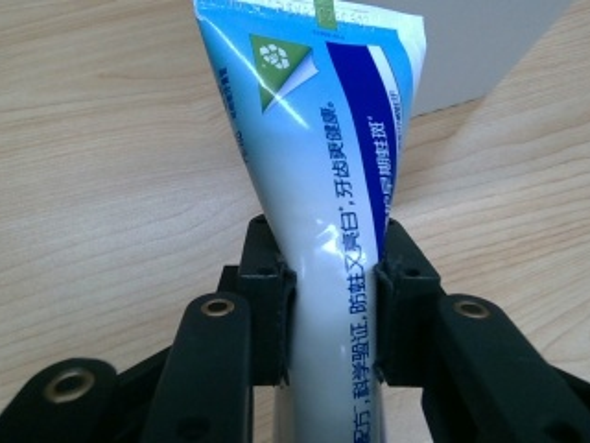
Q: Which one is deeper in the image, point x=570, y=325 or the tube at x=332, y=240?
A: point x=570, y=325
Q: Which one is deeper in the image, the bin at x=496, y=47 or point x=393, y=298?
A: bin at x=496, y=47
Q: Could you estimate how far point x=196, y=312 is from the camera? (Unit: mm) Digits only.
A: 71
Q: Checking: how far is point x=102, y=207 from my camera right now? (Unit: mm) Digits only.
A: 205
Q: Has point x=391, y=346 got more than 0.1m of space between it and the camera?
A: no
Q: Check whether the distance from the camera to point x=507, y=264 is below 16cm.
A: no
